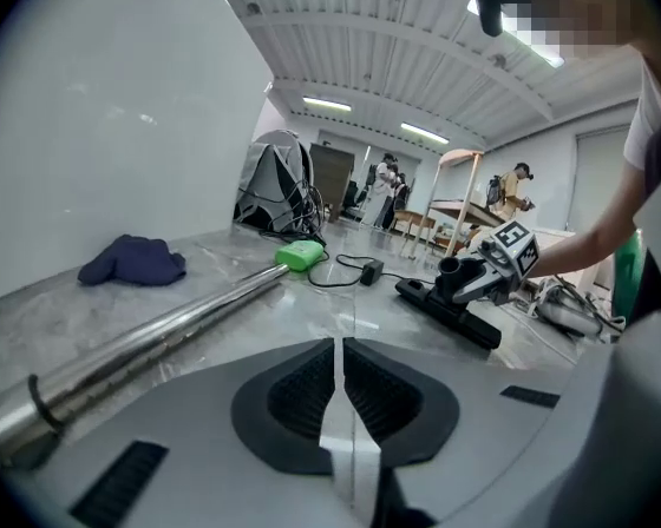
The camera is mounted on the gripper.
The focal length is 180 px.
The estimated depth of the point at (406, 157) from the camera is 4.563 m.
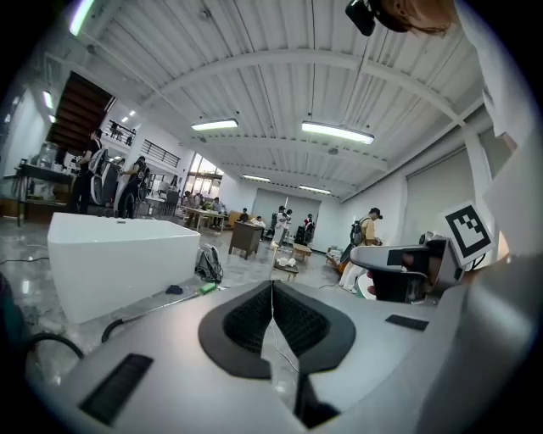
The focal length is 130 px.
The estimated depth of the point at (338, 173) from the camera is 3.710 m.
